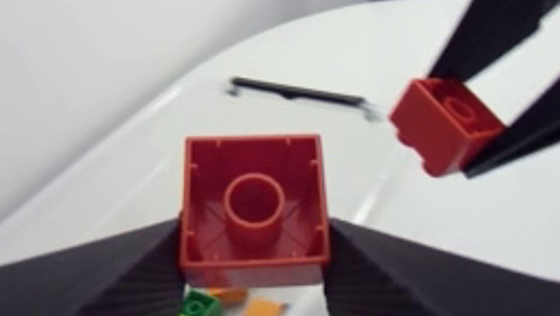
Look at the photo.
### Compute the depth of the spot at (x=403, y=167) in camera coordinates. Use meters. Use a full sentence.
The spot at (x=403, y=167) appears at a camera distance of 0.281 meters.

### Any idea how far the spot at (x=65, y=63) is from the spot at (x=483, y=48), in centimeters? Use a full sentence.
The vector from the spot at (x=65, y=63) to the spot at (x=483, y=48) has a length of 55.2 centimeters.

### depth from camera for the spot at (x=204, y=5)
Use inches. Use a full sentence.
Seen from the camera, the spot at (x=204, y=5) lies at a depth of 32.0 inches.

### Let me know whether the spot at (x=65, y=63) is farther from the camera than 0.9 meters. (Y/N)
N

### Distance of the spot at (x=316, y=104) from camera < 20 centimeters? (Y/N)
N

